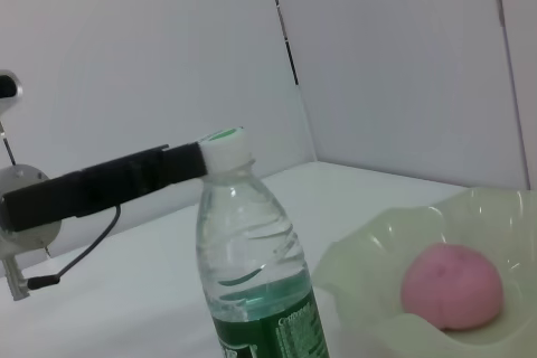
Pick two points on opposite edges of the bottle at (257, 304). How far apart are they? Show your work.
True size ≈ 5.7 cm
Opposite edges: (211, 316), (312, 291)
Size in the image = √((312 − 211)² + (316 − 291)²) = 104 px
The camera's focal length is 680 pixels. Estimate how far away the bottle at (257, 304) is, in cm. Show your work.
Distance from the camera = focal length × true size ÷ size in the image = 680 × 5.7 ÷ 104 = 37.3 cm
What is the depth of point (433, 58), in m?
0.714
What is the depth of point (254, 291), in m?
0.358
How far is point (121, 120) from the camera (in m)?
0.900
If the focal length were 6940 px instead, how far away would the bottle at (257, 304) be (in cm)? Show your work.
Distance from the camera = focal length × true size ÷ size in the image = 6940 × 5.7 ÷ 104 = 380.4 cm
